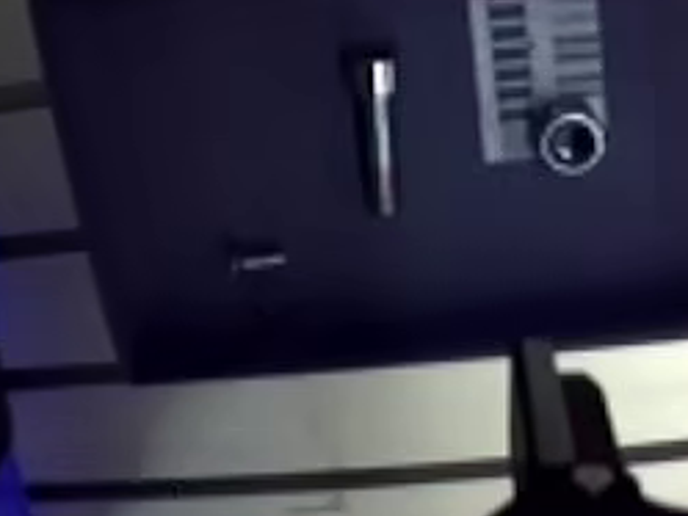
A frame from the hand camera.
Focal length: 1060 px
Question: 400mm — is the surface at (15, 114) closer than that to the camera? Answer in JSON.
Answer: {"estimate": true}

Question: Quick check: how far is the surface at (658, 431) from the surface at (686, 376)? Answer in millimetres. Answer in JSON.
Answer: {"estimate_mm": 23}

Question: Need to know if the surface at (529, 371) is further from the camera than the surface at (658, 431). Answer in JSON.
Answer: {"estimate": false}

Question: Length of the straight line joining the surface at (261, 255) and the surface at (529, 371)? Answer in millimetres. Answer in JSON.
Answer: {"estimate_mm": 177}

Question: How far does the camera sit from the surface at (208, 393)? Answer in millimetres. Answer in JSON.
Answer: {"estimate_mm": 356}

Question: What is the true 3D distance from the surface at (509, 128) to the surface at (15, 114)? Answer in millimetres. Answer in JSON.
Answer: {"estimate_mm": 152}

Question: How far is the surface at (261, 255) from me, looking through this camera? Answer in millimetres. Answer in JSON.
Answer: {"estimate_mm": 320}

Question: The surface at (509, 128) — depth? Answer in millimetres. Answer in JSON.
Answer: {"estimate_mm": 301}

